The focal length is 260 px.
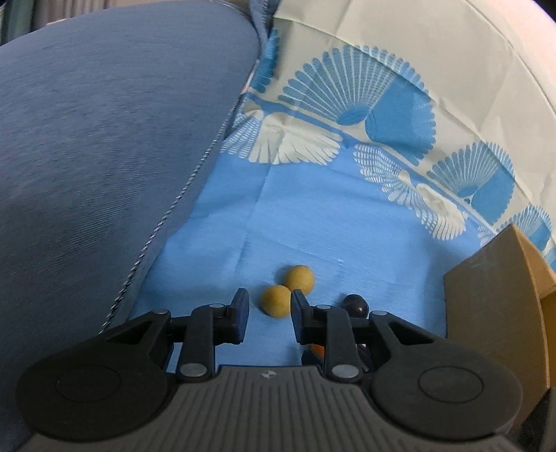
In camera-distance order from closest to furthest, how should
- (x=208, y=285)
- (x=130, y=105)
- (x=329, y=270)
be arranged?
1. (x=130, y=105)
2. (x=208, y=285)
3. (x=329, y=270)

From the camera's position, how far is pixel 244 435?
40mm

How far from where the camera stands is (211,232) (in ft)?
0.788

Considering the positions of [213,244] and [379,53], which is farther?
[379,53]

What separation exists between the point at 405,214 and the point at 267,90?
0.925 ft

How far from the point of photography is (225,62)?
209 mm

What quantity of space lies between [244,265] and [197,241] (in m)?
0.049

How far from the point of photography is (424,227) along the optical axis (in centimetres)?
34.6

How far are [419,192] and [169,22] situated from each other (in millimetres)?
450

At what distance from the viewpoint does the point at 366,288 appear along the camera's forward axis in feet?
0.846

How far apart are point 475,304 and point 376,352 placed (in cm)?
27.3

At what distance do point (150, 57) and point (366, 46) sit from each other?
0.327m

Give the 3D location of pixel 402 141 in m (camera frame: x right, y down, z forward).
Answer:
(0.230, -0.160, 0.388)

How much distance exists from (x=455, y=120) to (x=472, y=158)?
88 mm

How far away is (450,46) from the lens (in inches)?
10.22

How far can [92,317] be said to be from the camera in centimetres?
10.9

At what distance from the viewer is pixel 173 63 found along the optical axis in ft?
0.445

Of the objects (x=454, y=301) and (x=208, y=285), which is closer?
(x=208, y=285)

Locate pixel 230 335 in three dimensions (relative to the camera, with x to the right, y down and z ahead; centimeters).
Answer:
(-1.6, 4.1, 9.8)

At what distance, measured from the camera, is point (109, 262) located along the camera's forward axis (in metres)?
0.118

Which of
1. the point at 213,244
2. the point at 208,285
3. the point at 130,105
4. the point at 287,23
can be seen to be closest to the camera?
the point at 130,105

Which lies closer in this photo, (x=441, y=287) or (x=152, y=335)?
(x=152, y=335)

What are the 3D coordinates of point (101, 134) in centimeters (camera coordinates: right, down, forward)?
(-7.5, -4.4, 9.1)
